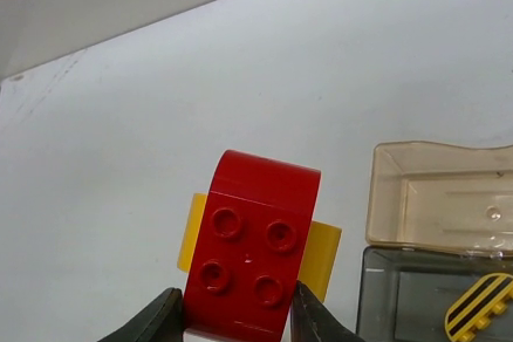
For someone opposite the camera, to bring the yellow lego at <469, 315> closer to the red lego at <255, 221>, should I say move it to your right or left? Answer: right
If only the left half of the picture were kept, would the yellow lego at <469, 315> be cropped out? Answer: yes
